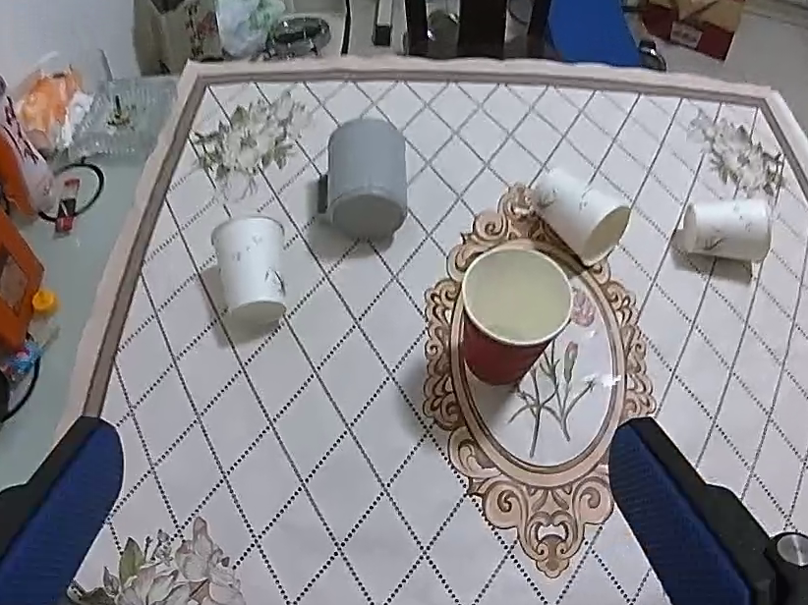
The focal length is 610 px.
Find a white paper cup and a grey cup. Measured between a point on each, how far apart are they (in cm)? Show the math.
White paper cup: at (721, 229), depth ≈ 55.8 cm
Grey cup: at (366, 185), depth ≈ 58.1 cm
Difference in the image plane ≈ 37.8 cm
Depth difference = 58.1 − 55.8 = 2.3 cm
Distance = √(difference in the image plane² + depth difference²) = √(37.8² + 2.3²) = 37.9 cm
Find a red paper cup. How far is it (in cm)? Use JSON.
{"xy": [513, 291], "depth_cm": 46.2}
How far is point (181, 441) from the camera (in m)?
0.51
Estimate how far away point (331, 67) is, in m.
0.83
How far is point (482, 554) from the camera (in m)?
0.43
